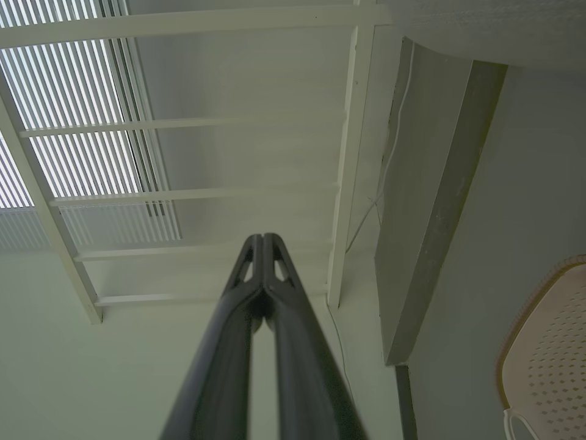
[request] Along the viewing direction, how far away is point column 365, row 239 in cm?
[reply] approx. 113.6 cm
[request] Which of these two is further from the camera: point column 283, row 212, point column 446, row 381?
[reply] point column 283, row 212
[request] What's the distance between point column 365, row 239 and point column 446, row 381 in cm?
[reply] approx. 48.6 cm
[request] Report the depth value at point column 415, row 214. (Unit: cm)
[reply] approx. 83.6 cm
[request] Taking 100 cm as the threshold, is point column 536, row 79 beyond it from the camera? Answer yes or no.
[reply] no
